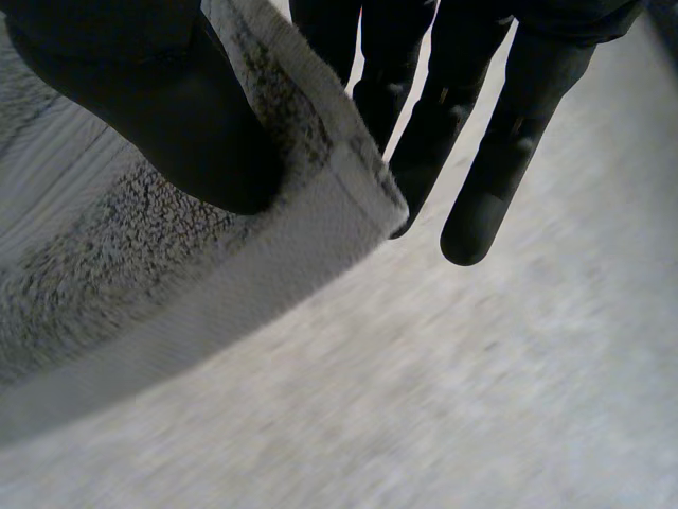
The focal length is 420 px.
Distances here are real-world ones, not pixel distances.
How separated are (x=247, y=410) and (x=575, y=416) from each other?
57.2cm

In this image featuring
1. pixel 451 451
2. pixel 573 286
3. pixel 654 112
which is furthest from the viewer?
pixel 654 112

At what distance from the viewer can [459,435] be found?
0.617 meters

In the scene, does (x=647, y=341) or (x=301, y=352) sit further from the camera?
(x=647, y=341)

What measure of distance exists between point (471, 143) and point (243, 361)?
1.654ft

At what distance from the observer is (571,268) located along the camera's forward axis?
759 mm

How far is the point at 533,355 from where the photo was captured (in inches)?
27.36

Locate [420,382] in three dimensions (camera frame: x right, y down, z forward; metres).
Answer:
(0.123, 0.190, 0.603)

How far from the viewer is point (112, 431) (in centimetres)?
43.9

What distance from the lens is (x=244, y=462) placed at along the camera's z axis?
0.487 meters

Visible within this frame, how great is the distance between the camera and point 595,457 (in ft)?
2.369

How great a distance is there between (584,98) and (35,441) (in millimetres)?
1019

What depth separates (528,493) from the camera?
653 mm

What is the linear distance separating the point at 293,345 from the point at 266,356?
0.038 metres

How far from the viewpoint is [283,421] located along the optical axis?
514 millimetres

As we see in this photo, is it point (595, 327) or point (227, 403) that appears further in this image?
point (595, 327)

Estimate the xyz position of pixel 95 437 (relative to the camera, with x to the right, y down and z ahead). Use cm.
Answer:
(-25.0, 19.5, 43.2)

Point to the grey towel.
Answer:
(128, 277)
